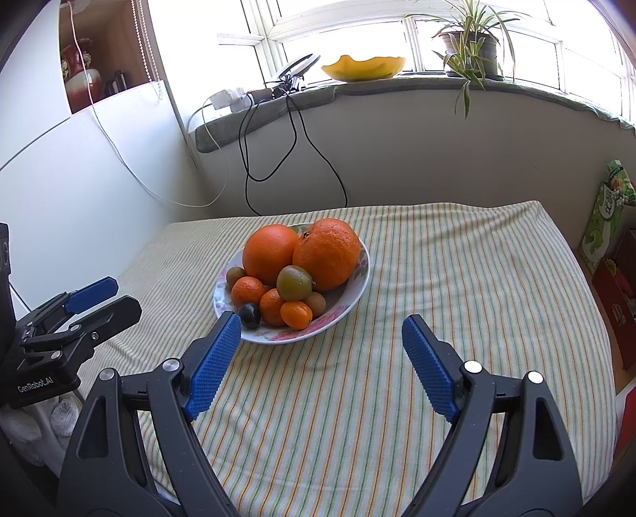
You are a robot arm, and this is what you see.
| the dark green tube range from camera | Not visible. |
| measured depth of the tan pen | Not in this picture. |
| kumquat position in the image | x=295, y=314 |
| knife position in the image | Not in frame. |
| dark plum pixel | x=249, y=314 |
